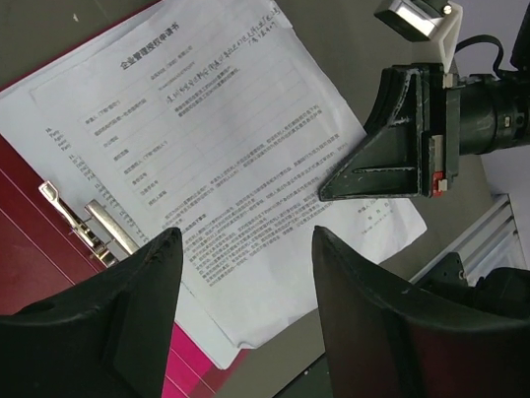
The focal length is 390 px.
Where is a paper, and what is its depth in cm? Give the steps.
Pixel: (211, 124)
Edge pixels: (137, 226), (332, 85)
Span in the image = sqrt((332 - 137)^2 + (226 - 85)^2) = 241 px
Actual span ≈ 20.6 cm
Distance from the camera = focal length * actual span / span in the image = 390 * 20.6 / 241 = 33.3 cm
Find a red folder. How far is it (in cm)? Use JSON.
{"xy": [3, 250], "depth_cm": 27.5}
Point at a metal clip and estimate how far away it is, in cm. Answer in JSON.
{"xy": [97, 211], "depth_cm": 30.5}
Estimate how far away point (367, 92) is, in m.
0.514
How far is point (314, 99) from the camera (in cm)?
32.5
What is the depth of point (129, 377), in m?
0.084
